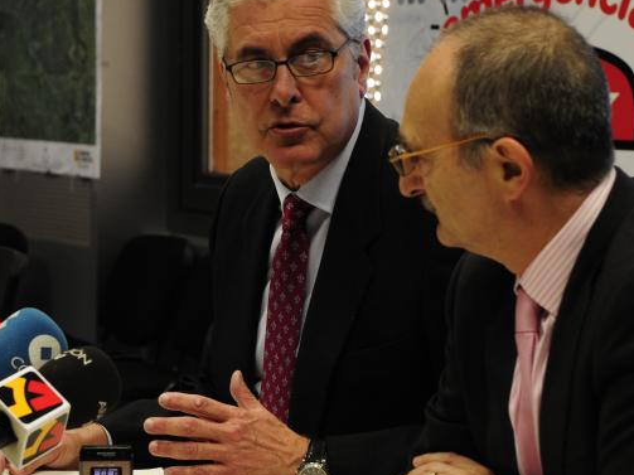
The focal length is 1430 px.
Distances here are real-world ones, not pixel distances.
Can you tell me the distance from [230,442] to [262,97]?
653mm

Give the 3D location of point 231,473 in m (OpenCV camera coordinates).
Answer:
(-0.13, 0.37, 2.22)

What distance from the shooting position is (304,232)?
2.61 meters

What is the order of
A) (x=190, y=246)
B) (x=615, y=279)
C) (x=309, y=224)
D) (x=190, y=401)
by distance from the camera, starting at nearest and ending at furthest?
(x=615, y=279) < (x=190, y=401) < (x=309, y=224) < (x=190, y=246)

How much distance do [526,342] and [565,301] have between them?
132mm

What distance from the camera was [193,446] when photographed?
2204 millimetres

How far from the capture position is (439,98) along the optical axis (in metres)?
1.89

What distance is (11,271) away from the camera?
5437mm

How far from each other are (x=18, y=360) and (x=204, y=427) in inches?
14.3

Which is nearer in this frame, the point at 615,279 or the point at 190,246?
the point at 615,279

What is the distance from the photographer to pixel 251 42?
254 centimetres

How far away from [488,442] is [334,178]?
687 mm

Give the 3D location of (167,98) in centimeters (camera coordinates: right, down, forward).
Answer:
(-67, -62, 633)

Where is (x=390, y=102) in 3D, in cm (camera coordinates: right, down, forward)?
(23, -42, 443)

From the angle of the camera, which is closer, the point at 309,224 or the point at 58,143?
the point at 309,224

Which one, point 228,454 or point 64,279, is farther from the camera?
point 64,279

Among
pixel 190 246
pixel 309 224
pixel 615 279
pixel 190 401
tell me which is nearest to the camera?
pixel 615 279

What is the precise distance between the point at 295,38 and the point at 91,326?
154 inches

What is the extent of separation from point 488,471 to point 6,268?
12.2 feet

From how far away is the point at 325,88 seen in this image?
8.31 ft

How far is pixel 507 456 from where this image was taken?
202 centimetres

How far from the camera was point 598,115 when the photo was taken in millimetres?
1829

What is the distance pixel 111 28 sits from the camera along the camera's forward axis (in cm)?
613
